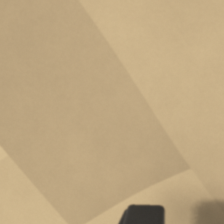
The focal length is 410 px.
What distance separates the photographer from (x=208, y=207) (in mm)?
116

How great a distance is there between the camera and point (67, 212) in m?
0.13

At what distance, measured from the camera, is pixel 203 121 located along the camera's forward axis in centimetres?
10.7

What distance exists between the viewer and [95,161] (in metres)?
0.12

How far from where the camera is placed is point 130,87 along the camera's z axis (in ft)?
0.35

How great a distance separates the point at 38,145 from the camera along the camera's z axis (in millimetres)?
120

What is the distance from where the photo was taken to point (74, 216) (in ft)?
0.41
